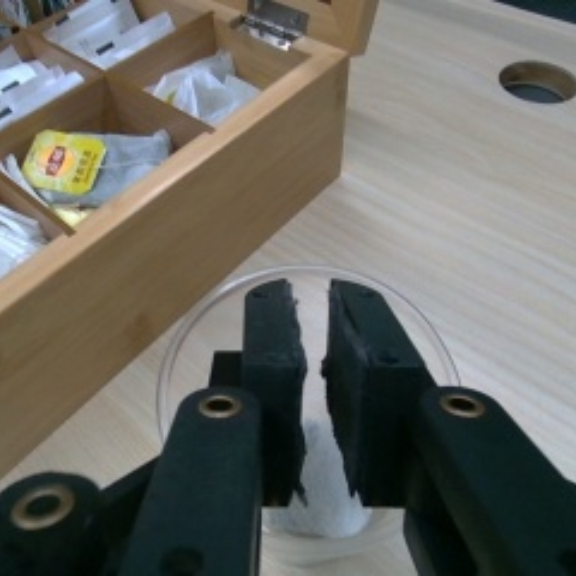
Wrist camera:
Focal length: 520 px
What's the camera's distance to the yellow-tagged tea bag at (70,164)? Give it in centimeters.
I'd say 22.2cm.
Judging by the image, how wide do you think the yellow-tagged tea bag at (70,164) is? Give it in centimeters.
Just about 3.2cm.
